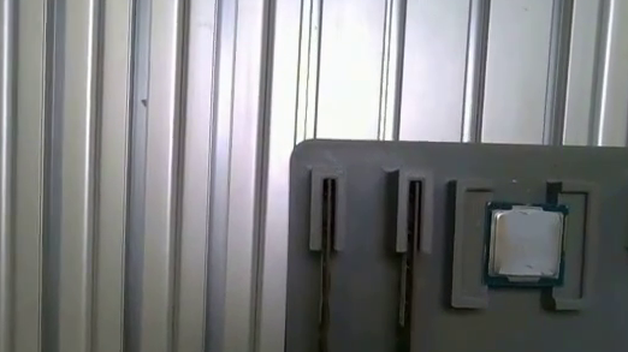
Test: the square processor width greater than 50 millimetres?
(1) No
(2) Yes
(1) No

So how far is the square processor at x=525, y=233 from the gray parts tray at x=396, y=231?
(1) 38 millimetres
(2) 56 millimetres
(2) 56 millimetres

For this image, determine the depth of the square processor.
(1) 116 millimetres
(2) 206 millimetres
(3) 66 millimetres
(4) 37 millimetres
(2) 206 millimetres

